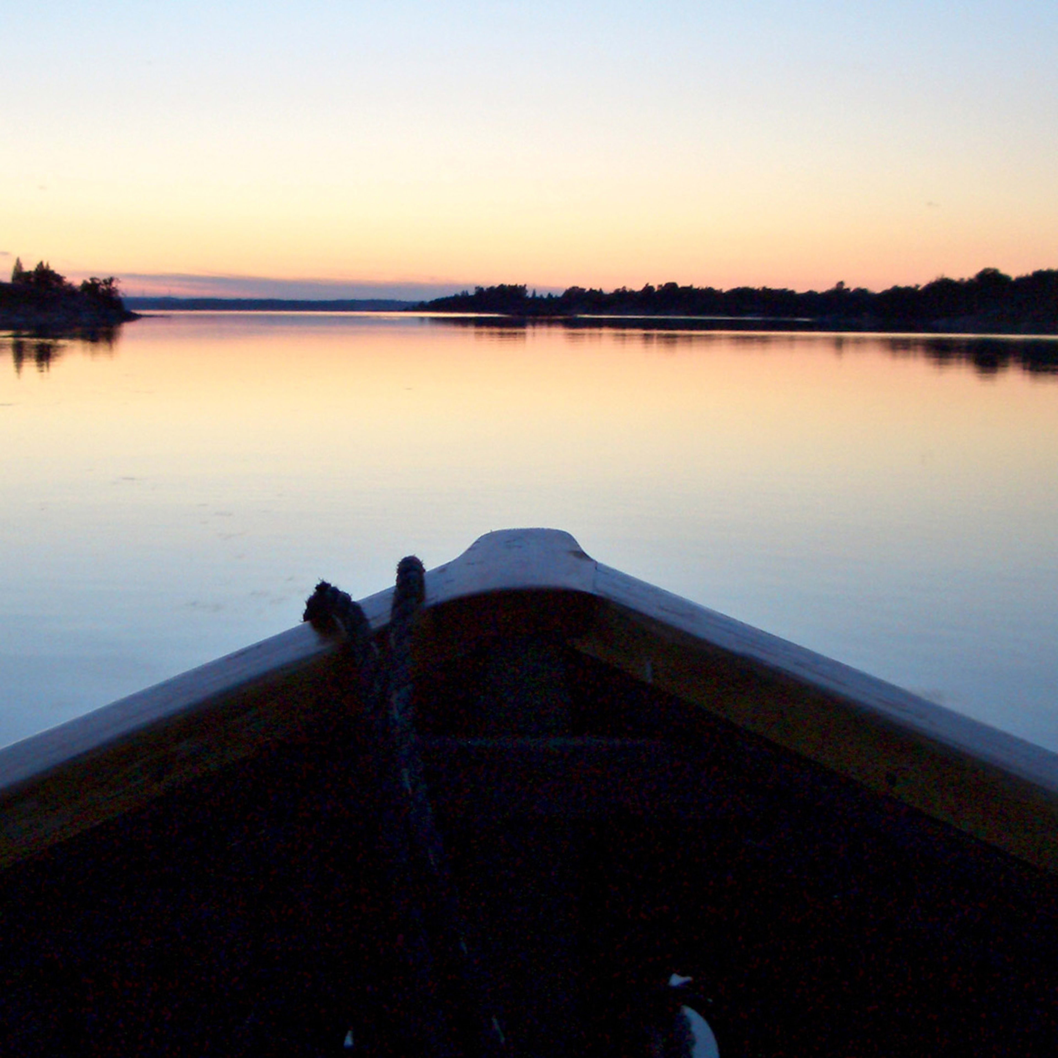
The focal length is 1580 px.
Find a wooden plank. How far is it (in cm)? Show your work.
Position in the image: (562, 778)
Endpoints: (426, 773), (704, 784)
Size in the image = √((704 − 426)² + (784 − 773)²) = 278 px
True size ≈ 30.1 cm
Depth = focal length × true size / size in the image = 1580 × 30.1 / 278 = 171.1 cm
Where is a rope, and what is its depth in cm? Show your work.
Position in the image: (410, 809)
Endpoints: (401, 560), (473, 1051)
Size in the image = √((473 − 401)² + (1051 − 560)²) = 496 px
True size ≈ 49.9 cm
Depth = focal length × true size / size in the image = 1580 × 49.9 / 496 = 159.0 cm
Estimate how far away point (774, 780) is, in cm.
171.1
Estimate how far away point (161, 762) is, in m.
1.62
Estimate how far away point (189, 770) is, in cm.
163.2
